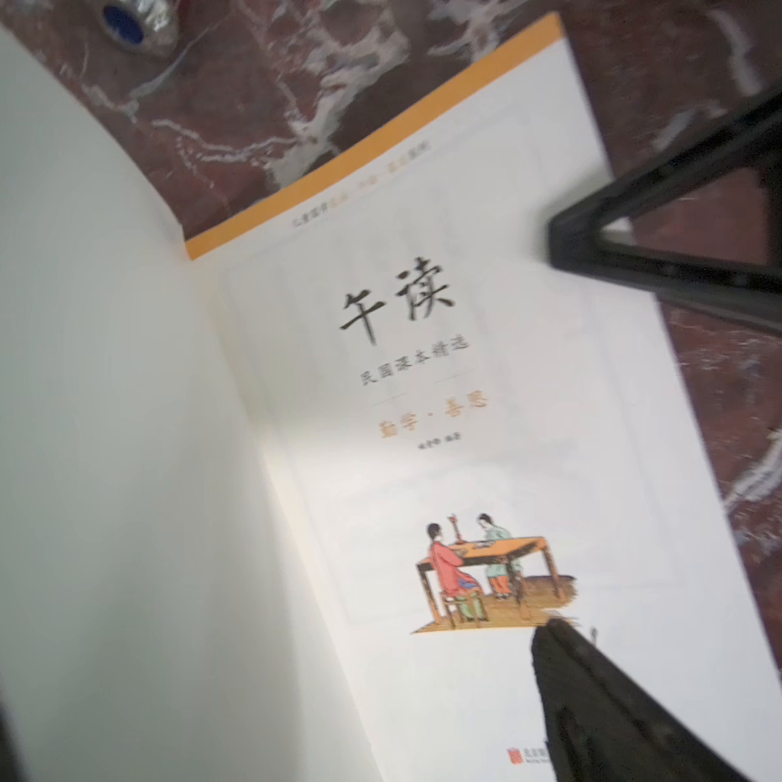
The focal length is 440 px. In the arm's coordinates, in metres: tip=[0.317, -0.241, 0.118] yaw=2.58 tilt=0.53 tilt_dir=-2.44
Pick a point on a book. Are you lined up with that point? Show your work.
Book: pixel (305, 446)
Going straight down, the gripper lands at: (288, 521)
Error right in the picture ~ 0.007 m
Error up in the picture ~ 0.030 m
Picture right, in the arm's axes = (cos(yaw), sin(yaw)) = (cos(2.58), sin(2.58)) = (-0.846, 0.533)
Picture up, in the arm's axes = (-sin(yaw), cos(yaw)) = (-0.533, -0.846)
Move = error right * picture right + error up * picture up = 0.007 * (-0.846, 0.533) + 0.030 * (-0.533, -0.846) = (-0.022, -0.022) m
Goal = tip + move = (0.317, -0.241) + (-0.022, -0.022) = (0.295, -0.263) m
Length of the move = sqrt((-0.022)**2 + (-0.022)**2) = 0.031 m
Lined up (within 0.02 m)? 0.031 >= 0.02, so no
